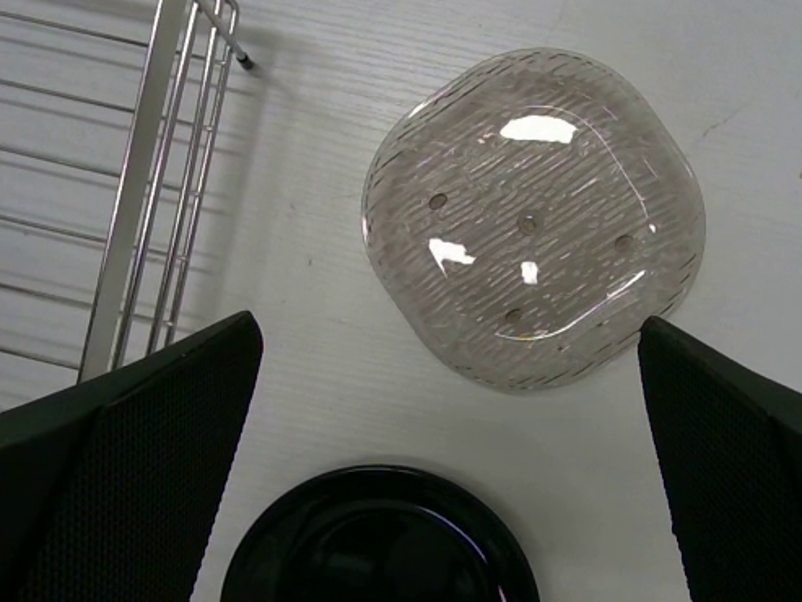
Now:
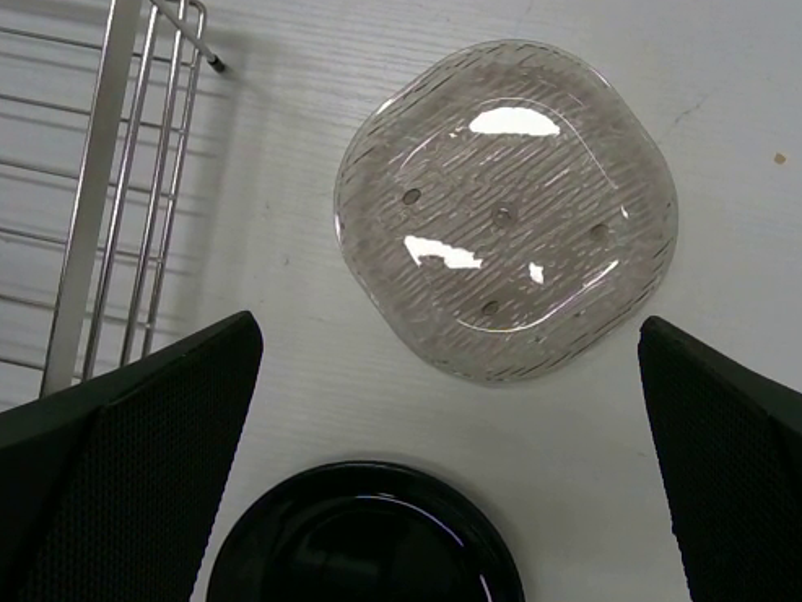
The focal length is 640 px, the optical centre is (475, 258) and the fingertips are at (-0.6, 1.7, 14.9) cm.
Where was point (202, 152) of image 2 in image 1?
[228, 149]
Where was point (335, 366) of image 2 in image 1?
[356, 369]
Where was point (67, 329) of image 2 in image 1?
[103, 328]
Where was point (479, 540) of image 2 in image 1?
[496, 547]
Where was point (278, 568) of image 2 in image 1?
[293, 570]
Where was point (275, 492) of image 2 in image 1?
[293, 494]
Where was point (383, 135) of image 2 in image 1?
[411, 139]
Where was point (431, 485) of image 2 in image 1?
[448, 490]
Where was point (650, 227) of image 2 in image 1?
[676, 240]
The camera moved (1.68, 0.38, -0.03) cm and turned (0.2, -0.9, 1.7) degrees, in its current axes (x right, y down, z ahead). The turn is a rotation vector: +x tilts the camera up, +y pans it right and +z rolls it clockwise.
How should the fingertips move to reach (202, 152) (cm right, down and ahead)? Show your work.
Same point in image 1: (228, 149)
Lens distortion: small
Without the rotation = (228, 149) rotated by (-0.2, 0.9, -1.7) degrees = (237, 159)
Shift in x = 237 − 202 = 35 px
Pixels from centre = 237 − 475 = -238 px
Depth = (focal length × move right − pixels from centre × move ahead) / shift = (640 × 1.68 − (-238) × (-0.03)) / 35 = (1075.2 − 7.14) / 35 = 1068.06 / 35 = 30.5 cm
Right of the camera ≈ -13.2 cm
Down from the camera ≈ -5.1 cm
From the fingertips = (right, down, depth) − fingertips = (-13.2, -5.1, 30.5) − (-0.6, 1.7, 14.9) = (-12.6, -6.8, 15.6) cm
Between the fingers? no
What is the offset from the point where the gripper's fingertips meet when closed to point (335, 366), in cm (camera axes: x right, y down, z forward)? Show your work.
Same point in image 1: (356, 369)
Lens distortion: small
Without the rotation = (356, 369) rotated by (-0.2, 0.9, -1.7) degrees = (370, 374)
Shift in x = 370 − 335 = 35 px
Pixels from centre = 370 − 475 = -105 px
Depth = (focal length × move right − pixels from centre × move ahead) / shift = (640 × 1.68 − (-105) × (-0.03)) / 35 = (1075.2 − 3.15) / 35 = 1072.05 / 35 = 30.6 cm
Right of the camera = (x − centre x) × depth / focal length = (335 − 475) × 30.6 / 640 = -6.7 cm
Down from the camera = (y − centre y) × depth / focal length = (366 − 258) × 30.6 / 640 = 5.2 cm
From the fingertips = (right, down, depth) − fingertips = (-6.7, 5.2, 30.6) − (-0.6, 1.7, 14.9) = (-6.1, 3.5, 15.7) cm
Between the fingers? no
